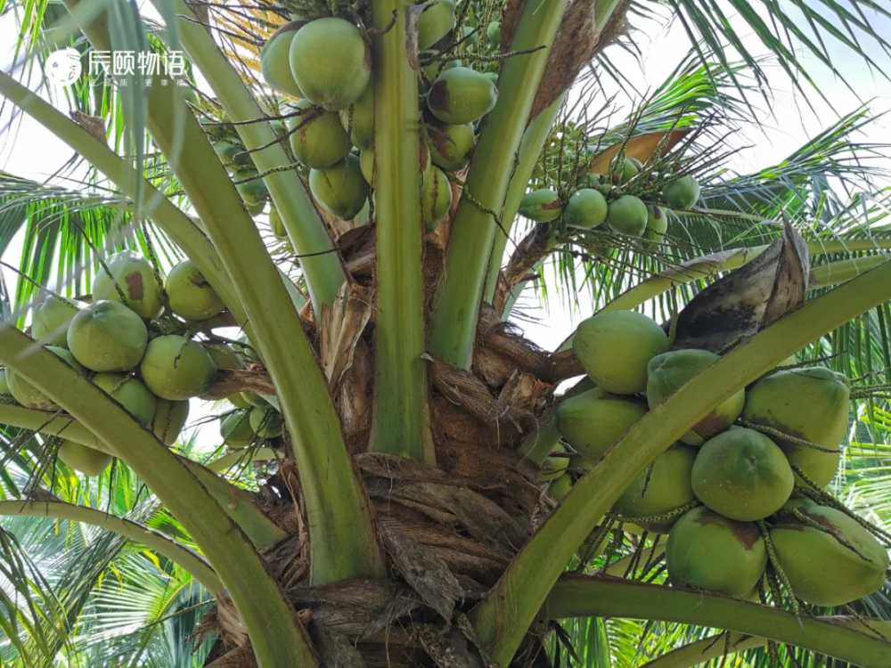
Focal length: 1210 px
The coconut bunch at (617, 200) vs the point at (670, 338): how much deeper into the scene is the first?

0.61 meters

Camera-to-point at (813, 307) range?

2.25 meters

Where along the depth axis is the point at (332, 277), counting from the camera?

2.76 meters

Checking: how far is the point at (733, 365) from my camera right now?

2.26 meters

